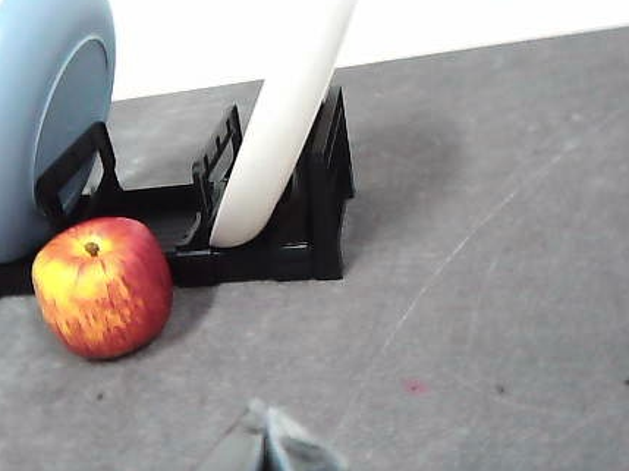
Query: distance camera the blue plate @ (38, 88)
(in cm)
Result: 35.3 cm
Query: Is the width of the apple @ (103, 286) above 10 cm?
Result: no
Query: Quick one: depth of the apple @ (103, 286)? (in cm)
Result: 32.8 cm
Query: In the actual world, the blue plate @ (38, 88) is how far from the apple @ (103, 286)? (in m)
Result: 0.116 m
